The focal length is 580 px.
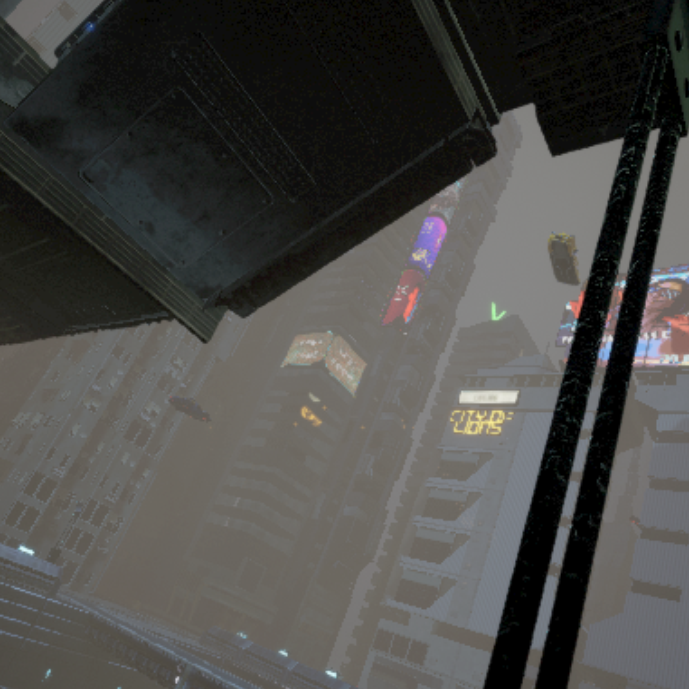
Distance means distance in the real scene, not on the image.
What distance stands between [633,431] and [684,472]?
49.3 feet

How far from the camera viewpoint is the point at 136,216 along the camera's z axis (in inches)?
407

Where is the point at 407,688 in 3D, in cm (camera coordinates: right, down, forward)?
(752, 4087, 6415)

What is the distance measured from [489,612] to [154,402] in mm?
45203

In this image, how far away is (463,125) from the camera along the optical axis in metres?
9.87

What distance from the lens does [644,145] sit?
214 cm

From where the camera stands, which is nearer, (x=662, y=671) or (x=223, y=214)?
(x=223, y=214)

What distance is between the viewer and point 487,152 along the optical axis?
10448 mm

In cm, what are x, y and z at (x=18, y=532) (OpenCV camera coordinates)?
(-2956, 1722, 5115)

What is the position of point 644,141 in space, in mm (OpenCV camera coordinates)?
(1067, -704, 2147)

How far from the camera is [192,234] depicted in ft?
35.0

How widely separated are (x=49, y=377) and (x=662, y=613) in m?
69.4

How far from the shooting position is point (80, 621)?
4083cm

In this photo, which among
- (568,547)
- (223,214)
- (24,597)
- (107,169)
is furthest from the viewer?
(24,597)

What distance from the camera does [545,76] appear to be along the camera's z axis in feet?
25.8

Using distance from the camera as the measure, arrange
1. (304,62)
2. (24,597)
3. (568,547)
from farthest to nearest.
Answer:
(24,597) > (304,62) > (568,547)

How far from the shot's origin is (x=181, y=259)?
11.0m

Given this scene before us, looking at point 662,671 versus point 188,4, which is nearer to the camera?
point 188,4

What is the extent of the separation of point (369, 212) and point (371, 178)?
737mm

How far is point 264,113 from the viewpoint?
31.1 ft

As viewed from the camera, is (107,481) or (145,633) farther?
(107,481)

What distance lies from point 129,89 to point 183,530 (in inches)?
2918

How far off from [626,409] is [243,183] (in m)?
75.0
